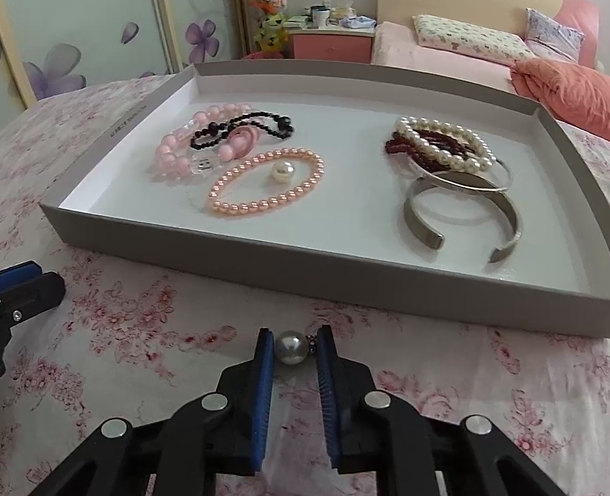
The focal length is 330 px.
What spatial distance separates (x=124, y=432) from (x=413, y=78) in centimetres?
28.9

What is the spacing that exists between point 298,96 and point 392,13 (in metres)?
1.866

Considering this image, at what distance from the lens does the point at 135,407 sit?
0.109m

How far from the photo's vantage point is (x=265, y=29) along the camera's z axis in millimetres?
1665

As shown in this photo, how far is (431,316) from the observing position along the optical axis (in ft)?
0.423

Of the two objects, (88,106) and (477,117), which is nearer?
(477,117)

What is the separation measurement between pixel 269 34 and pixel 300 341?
80.72 inches

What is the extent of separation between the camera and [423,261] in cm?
14.9

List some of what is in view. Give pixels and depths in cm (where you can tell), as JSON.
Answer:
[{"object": "black bead strand", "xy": [243, 125]}, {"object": "grey tray", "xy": [340, 276], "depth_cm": 12.0}]

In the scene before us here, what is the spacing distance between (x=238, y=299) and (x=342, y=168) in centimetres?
10.3

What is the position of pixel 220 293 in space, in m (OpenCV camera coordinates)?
(-0.038, 0.020, 0.144)

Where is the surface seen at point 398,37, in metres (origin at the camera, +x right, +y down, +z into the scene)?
(0.484, -1.078, 1.399)

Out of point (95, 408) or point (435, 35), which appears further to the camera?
point (435, 35)

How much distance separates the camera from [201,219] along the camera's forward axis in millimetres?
174

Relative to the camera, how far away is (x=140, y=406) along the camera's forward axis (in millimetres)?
109

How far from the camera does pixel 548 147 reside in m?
0.202

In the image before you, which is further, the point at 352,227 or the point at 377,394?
the point at 352,227

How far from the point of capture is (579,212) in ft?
0.517
